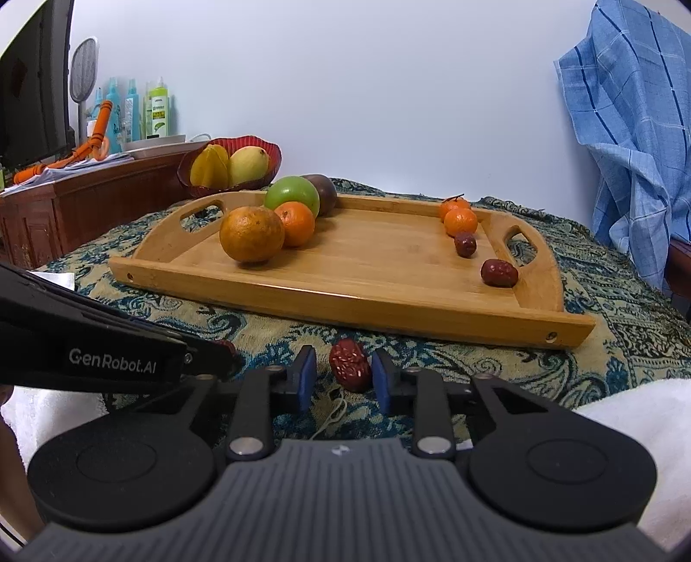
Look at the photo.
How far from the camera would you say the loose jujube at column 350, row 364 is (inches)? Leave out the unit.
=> 5.9
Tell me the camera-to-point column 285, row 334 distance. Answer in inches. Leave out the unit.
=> 7.8
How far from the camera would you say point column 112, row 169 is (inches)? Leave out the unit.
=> 17.6
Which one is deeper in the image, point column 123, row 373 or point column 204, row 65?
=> point column 204, row 65
